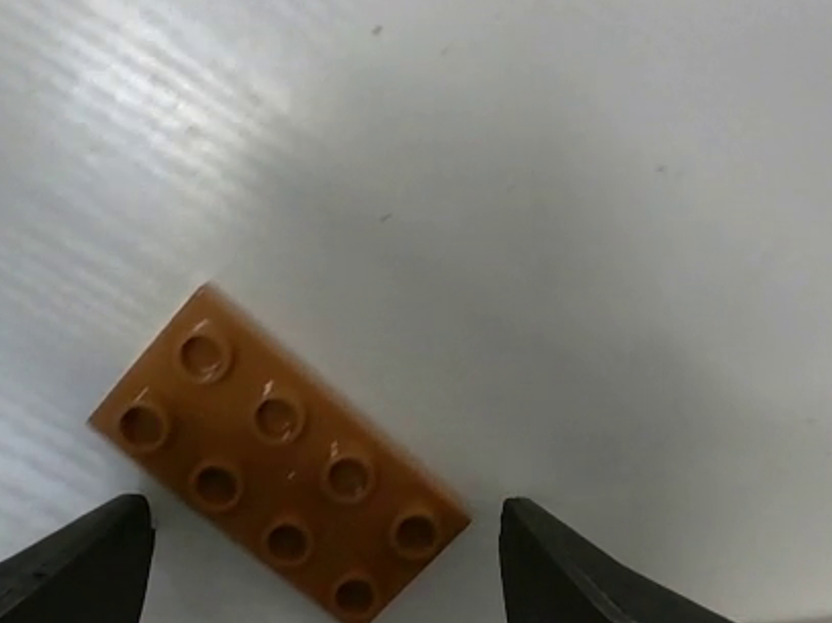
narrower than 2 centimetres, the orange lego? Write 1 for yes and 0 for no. 0
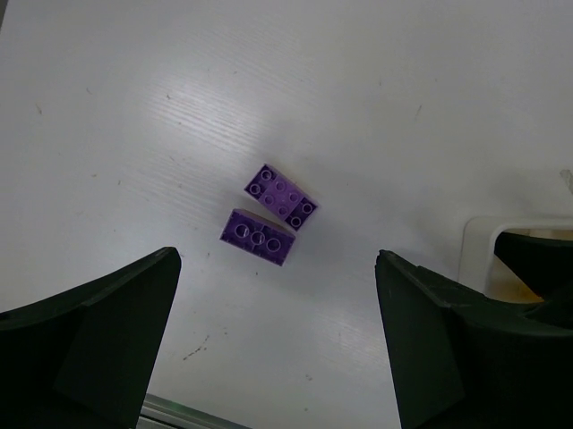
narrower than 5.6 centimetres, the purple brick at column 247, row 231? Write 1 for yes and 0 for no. 1
